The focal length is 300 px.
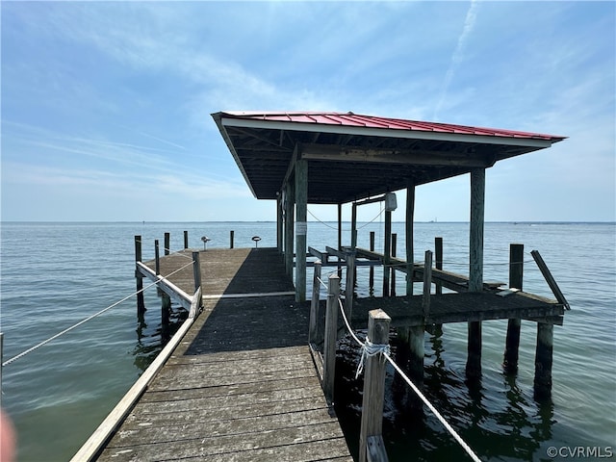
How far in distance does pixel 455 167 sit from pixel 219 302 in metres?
7.01

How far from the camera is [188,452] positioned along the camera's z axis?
2637mm

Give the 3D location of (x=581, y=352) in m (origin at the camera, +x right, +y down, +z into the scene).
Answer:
(8.55, 3.80, 9.30)

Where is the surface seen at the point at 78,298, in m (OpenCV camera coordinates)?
(-12.04, 3.56, 15.61)

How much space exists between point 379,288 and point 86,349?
14.9m

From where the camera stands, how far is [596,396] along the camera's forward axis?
7.00m

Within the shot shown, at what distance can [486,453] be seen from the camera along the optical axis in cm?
508

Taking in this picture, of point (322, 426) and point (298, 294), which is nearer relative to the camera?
point (322, 426)

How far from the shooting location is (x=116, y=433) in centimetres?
284

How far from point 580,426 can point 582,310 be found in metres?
10.7

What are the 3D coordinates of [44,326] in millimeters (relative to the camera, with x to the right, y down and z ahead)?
(-10351, 3766, 11703)

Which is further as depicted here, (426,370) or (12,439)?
(426,370)

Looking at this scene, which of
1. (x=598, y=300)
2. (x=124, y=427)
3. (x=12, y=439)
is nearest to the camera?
(x=124, y=427)

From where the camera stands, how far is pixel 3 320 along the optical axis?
12.3m

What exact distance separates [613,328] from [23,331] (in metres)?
22.4

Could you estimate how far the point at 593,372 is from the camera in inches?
318

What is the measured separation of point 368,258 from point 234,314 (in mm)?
11573

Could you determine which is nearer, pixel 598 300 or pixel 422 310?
pixel 422 310

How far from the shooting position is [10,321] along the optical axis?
12.2 meters

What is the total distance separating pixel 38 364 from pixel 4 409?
2.40 metres

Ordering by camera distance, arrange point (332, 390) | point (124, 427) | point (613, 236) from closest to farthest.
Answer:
point (124, 427), point (332, 390), point (613, 236)

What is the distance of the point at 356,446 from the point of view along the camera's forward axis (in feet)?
16.6

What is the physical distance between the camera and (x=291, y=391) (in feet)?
11.5
